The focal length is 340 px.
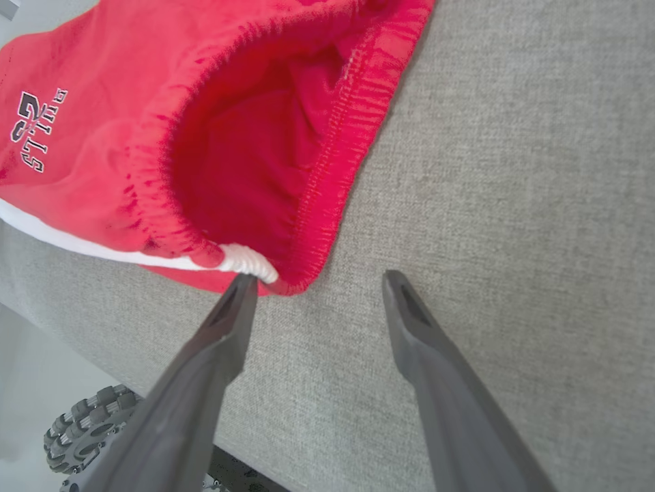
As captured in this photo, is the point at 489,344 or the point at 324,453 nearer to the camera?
the point at 489,344

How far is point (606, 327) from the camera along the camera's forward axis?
79 mm

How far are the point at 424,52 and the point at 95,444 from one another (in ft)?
1.786

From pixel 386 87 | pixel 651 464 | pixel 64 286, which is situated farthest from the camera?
pixel 64 286

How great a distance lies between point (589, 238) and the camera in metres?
0.083

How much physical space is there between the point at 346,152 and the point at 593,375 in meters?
0.092

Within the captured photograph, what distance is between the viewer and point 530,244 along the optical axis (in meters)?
0.089

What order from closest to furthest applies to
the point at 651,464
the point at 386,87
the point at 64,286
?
the point at 651,464 → the point at 386,87 → the point at 64,286

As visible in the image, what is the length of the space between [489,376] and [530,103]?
77 millimetres

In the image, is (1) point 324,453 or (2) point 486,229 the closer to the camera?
(2) point 486,229

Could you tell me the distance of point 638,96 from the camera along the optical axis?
0.269ft

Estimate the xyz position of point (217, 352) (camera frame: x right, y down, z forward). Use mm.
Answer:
(-26, 25, 78)

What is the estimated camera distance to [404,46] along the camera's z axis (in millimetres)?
106

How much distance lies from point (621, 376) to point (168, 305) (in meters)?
0.167

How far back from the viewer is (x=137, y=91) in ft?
0.569

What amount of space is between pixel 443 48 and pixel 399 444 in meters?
0.126

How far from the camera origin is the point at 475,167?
0.097 m

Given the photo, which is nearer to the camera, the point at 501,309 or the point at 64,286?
the point at 501,309

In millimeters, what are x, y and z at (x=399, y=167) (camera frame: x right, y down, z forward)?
(23, -25, 107)

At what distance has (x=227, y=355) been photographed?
0.268 ft

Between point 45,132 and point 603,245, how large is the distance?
0.281 meters

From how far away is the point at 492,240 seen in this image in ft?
0.304

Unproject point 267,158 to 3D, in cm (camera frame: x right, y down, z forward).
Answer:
(-2.2, -3.3, 12.5)
